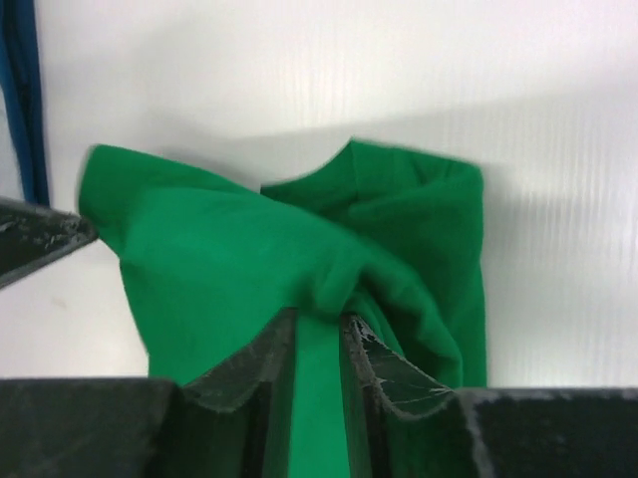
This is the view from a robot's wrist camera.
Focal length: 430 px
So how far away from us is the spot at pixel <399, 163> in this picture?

around 21.2 centimetres

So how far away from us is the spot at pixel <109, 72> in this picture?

around 33.0 centimetres

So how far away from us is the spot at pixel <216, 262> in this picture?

around 20.0 centimetres

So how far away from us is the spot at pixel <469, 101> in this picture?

around 20.3 centimetres

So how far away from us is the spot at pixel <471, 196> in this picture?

around 19.6 centimetres

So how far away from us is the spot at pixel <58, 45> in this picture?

around 35.9 centimetres

